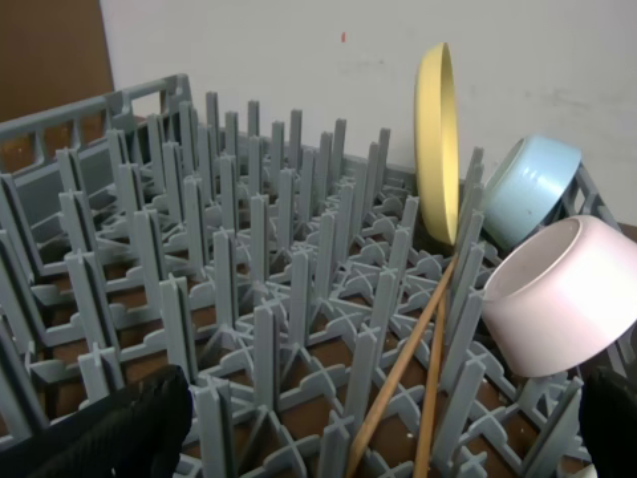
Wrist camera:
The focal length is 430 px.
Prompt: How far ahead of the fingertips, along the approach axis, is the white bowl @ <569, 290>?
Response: The axial distance from the jaws to the white bowl @ <569, 290> is 13.4 centimeters.

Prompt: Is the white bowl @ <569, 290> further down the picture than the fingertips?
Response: No.

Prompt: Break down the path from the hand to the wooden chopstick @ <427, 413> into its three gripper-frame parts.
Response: The gripper-frame move from the fingertips to the wooden chopstick @ <427, 413> is 2.9 centimeters right, 13.4 centimeters down and 11.4 centimeters forward.

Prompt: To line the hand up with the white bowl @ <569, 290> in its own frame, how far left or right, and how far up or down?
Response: To line the gripper up with the white bowl @ <569, 290> in its own frame, it should move 10.7 centimeters right and 5.9 centimeters down.

